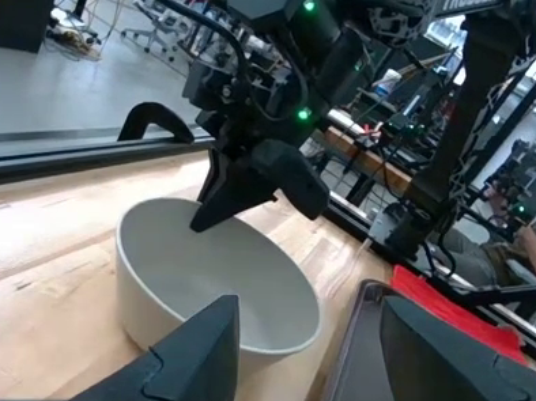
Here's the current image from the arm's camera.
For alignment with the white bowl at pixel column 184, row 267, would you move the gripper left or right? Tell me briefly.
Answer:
For the white bowl, it's left.
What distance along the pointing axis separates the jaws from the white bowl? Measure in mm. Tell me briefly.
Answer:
Looks like 269 millimetres.
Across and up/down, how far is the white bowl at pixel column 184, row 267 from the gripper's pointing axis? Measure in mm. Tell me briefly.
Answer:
The gripper should go 94 millimetres left and 100 millimetres down.
